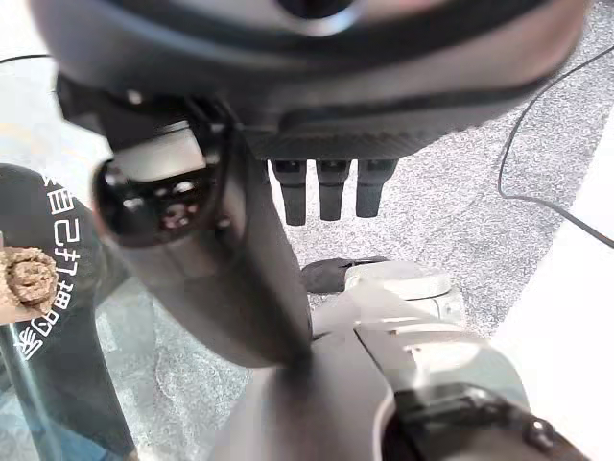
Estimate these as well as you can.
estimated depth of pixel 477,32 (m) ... 0.050
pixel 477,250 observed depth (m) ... 0.588
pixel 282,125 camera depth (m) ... 0.064
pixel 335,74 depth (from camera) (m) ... 0.053
